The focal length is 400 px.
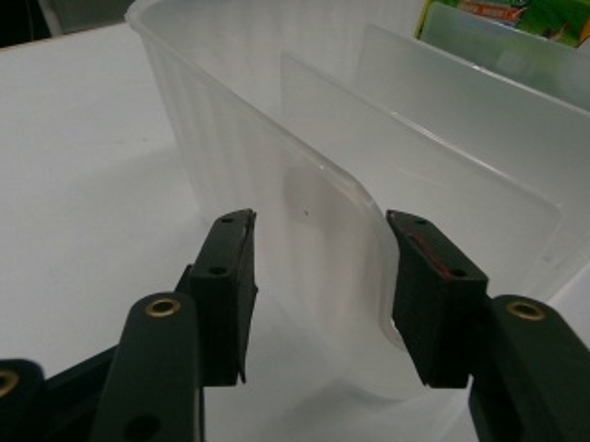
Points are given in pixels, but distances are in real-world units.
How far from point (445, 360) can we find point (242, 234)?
0.047 m

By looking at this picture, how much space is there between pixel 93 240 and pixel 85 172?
2.05 inches

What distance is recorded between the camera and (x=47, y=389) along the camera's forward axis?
0.056 metres

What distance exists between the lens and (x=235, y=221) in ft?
0.308

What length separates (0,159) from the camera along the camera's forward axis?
0.702ft

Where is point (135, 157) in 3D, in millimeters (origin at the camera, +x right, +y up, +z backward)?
(-89, 35, -219)

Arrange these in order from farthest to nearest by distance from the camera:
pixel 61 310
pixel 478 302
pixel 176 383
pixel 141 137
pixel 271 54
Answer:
pixel 141 137, pixel 271 54, pixel 61 310, pixel 478 302, pixel 176 383

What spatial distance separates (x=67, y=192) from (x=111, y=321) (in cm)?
8.4

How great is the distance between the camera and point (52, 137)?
0.230 m

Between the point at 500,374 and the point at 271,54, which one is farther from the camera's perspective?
the point at 271,54

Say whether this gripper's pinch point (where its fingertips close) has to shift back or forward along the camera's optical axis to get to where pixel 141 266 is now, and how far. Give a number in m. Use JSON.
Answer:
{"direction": "forward", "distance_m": 0.054}

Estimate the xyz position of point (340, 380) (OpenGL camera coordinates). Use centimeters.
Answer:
(1.5, -5.5, -13.7)

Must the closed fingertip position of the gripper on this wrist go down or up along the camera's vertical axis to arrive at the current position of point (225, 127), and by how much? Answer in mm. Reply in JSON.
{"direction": "up", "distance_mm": 31}

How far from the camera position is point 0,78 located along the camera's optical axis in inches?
11.00

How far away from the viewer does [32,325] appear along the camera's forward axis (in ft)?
0.481

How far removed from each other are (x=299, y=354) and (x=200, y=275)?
0.083m

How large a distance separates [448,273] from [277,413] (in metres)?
0.085

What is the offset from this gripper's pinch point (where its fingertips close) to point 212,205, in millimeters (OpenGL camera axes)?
(-39, 14, -49)

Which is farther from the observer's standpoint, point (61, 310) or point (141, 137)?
point (141, 137)

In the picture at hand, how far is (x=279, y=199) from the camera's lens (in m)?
0.093

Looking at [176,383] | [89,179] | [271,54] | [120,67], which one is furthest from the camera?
[120,67]

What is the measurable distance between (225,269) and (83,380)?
2.9 centimetres

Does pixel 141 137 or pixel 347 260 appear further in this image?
pixel 141 137

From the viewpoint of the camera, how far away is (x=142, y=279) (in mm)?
163

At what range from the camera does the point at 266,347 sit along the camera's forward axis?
145 millimetres

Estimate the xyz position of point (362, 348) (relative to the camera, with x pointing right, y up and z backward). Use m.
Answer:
(0.017, -0.032, -0.102)

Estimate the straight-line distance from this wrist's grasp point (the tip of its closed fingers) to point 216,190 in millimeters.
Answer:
50
